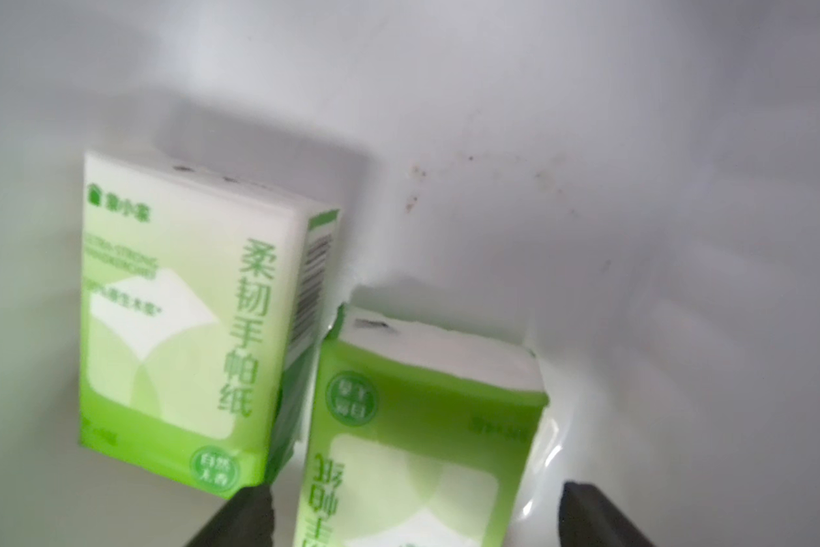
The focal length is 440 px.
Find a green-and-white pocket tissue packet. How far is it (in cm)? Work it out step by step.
Position in the image: (428, 400)
Opposite edges: (306, 453), (513, 503)
Apparent span = √((513 - 306)² + (503 - 453)²) = 213 px
Physical span ≈ 5.0 cm
Distance = focal length · physical span / apparent span = 440 · 5.0 / 213 = 10.3 cm
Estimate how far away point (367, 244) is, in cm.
12.5
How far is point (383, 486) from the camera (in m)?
0.105
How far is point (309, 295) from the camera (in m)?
0.113
